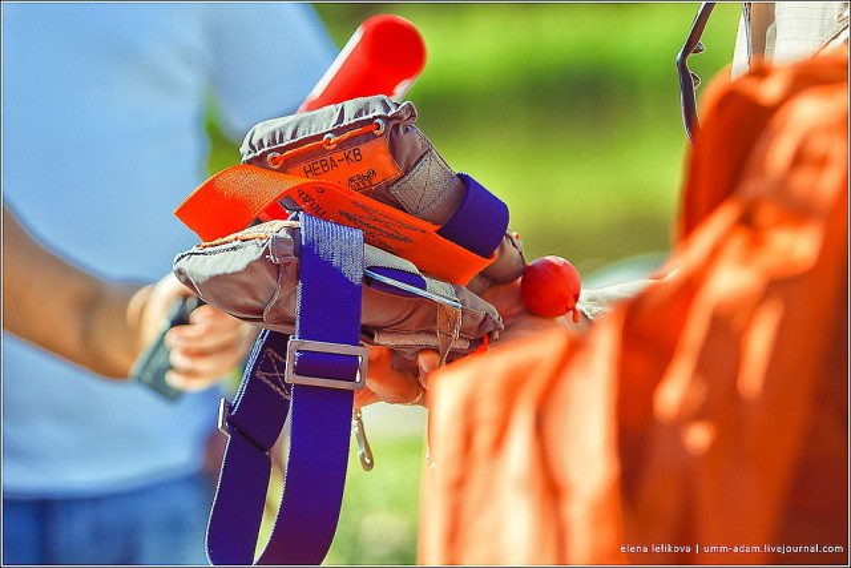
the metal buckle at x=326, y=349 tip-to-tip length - 48 millimetres.
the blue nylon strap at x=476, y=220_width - 47 millimetres.
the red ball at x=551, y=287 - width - 44 millimetres.
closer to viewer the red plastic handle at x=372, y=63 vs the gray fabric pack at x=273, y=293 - The gray fabric pack.
